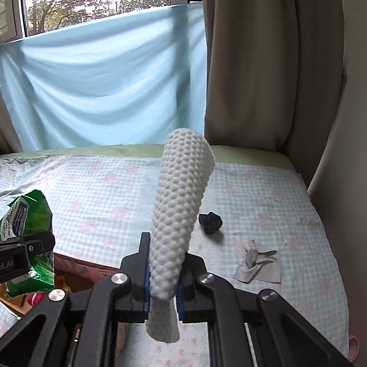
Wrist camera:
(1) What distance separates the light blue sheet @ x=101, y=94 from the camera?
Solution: About 915 millimetres.
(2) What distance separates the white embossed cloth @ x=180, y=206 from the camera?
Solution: About 99 millimetres.
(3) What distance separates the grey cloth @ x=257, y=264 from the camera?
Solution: About 458 millimetres.
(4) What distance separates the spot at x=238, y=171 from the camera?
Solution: About 726 millimetres.
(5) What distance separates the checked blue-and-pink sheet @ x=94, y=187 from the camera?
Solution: About 672 millimetres.
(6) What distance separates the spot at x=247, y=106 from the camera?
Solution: About 729 millimetres.
